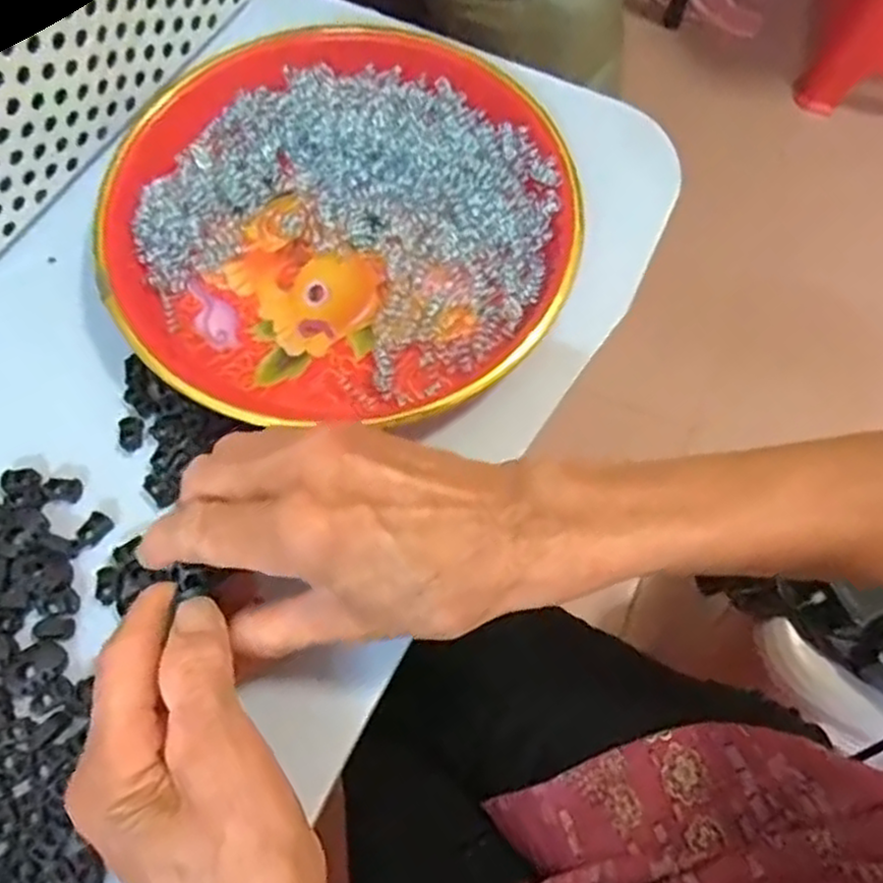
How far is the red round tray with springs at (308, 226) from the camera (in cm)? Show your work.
Endpoints: (95, 226), (583, 226)
Actual size ≈ 23.6 cm
Size in pixels = 583 - 95 = 488 px
Focal length ≈ 750 px
Depth = focal length * actual size / size in pixels = 750 * 23.6 / 488 = 36.3 cm
